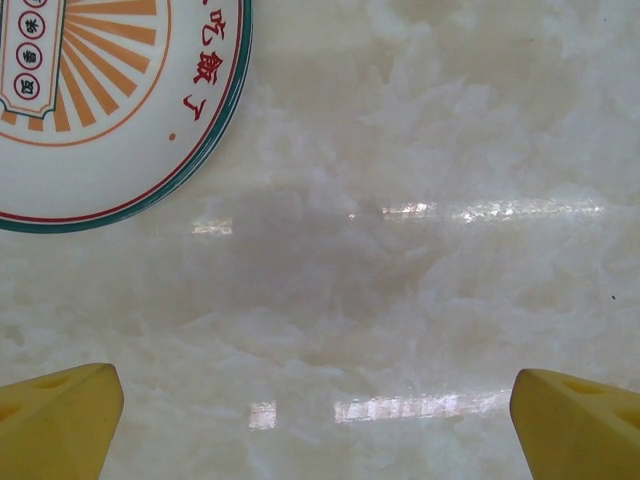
Input: Quick one: depth of the point at (227, 436)?
Output: About 24.0 centimeters.
Input: distance from camera to the round white plate near (90, 121)?
Output: The depth is 19.6 centimeters.
Input: Work out how far the point at (438, 439) is from the camera's viewpoint.
Output: Depth: 24.1 centimeters.
Input: From where this photo was taken, how far away is the point at (519, 66)?
Output: The point at (519, 66) sits about 20.3 centimeters away.
Input: which one closer to camera, the point at (40, 464) or the point at (274, 95)?
Output: I'd say the point at (40, 464).
Input: depth from camera for the point at (335, 69)
Output: I'd estimate 20.2 centimeters.
Input: Are the camera and the point at (529, 120) separated by more than 39 centimeters?
Output: no
Input: Calculate the distance from the round white plate near (90, 121) to the point at (529, 120).
Output: 22.7 centimeters or so.
